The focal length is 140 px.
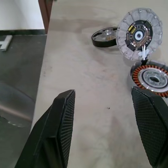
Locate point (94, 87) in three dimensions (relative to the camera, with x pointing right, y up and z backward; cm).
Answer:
(2.1, -0.8, -25.4)

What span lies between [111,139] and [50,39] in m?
0.293

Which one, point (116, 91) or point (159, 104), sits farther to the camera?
point (116, 91)

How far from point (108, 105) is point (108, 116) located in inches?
0.78

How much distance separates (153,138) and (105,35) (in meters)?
0.307

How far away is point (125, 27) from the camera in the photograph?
25.1 centimetres

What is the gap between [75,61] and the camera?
30.6 centimetres

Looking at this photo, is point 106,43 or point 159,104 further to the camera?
point 106,43

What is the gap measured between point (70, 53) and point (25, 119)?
0.279 metres

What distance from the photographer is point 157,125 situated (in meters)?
0.065

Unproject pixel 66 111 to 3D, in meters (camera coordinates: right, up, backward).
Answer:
(-0.009, -0.014, -0.073)

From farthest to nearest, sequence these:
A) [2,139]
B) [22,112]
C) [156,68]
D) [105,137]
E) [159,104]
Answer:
1. [2,139]
2. [22,112]
3. [156,68]
4. [105,137]
5. [159,104]

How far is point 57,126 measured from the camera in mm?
64

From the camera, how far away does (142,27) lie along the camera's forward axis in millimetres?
251

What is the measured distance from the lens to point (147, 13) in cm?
24.5

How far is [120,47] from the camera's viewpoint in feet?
0.847

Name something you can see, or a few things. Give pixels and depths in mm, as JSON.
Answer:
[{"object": "housing", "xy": [154, 79], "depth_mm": 246}]

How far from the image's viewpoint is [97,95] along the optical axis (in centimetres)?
24.3
